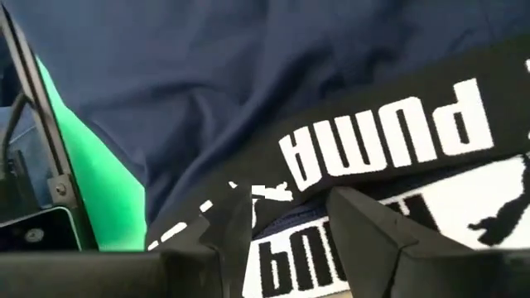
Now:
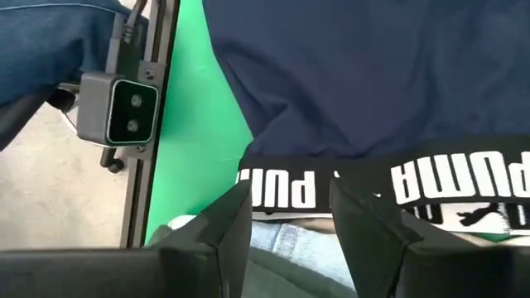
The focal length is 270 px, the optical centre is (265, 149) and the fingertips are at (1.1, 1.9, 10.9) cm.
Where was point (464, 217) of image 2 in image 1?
[484, 230]
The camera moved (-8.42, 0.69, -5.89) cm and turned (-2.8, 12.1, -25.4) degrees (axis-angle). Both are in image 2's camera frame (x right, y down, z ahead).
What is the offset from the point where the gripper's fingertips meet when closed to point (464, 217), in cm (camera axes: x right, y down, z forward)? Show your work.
Same point in image 1: (484, 230)
Lens distortion: small
Without the rotation = (484, 230) rotated by (2.8, -12.1, 25.4) degrees = (357, 271)
Shift in x = 357 - 464 = -107 px
Pixels from centre = 357 - 265 = 92 px
Depth = (focal length · move right - pixels from centre · move ahead) / shift = (270 · (-8.42) - 92 · (-5.89)) / (-107) = (-2273.4 - (-541.88)) / (-107) = -1731.52 / (-107) = 16.2 cm
Right of the camera ≈ 12.1 cm
Down from the camera ≈ 4.1 cm
From the fingertips = (right, down, depth) - fingertips = (12.1, 4.1, 16.2) - (1.1, 1.9, 10.9) = (11.0, 2.2, 5.3) cm
Would closing now pinch that exact spot? no
